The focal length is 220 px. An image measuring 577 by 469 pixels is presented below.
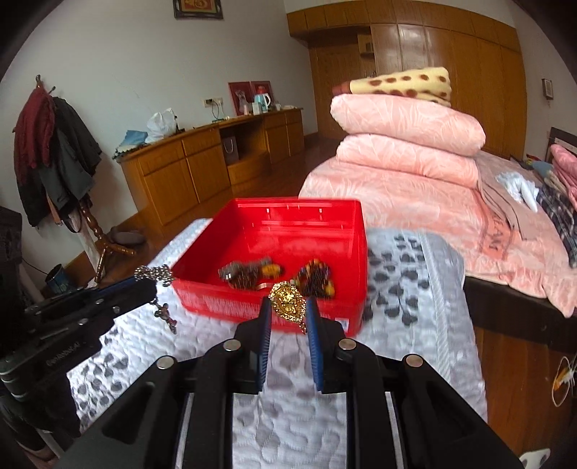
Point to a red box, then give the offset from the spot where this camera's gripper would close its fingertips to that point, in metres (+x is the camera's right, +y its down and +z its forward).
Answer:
(324, 224), offset (0.065, -0.076, 0.281)

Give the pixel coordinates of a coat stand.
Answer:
(54, 155)

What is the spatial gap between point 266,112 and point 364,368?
8.175ft

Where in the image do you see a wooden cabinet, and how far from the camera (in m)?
(202, 170), 1.618 m

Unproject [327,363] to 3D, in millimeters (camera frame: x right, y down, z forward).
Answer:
(14, 43, 73)

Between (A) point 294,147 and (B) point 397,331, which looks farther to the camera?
(A) point 294,147

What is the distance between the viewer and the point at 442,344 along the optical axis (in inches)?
7.79

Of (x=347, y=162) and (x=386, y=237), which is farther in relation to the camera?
(x=347, y=162)

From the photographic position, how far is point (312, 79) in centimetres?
322.3

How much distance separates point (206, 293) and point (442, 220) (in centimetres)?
68.0

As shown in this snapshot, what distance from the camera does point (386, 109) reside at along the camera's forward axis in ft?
2.164

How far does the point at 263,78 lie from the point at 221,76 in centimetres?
73.4

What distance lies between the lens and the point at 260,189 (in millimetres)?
1872

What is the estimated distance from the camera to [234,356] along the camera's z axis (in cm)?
7.5

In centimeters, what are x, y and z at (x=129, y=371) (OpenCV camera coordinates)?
(-21.4, 16.8, 20.4)

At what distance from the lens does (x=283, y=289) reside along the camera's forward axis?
12.7 cm

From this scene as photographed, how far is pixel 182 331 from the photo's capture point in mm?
263

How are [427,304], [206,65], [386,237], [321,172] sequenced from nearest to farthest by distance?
1. [427,304]
2. [386,237]
3. [321,172]
4. [206,65]

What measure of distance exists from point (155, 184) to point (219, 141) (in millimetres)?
672

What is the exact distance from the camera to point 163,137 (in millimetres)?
1331

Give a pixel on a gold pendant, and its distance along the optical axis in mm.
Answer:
(286, 300), 125 mm
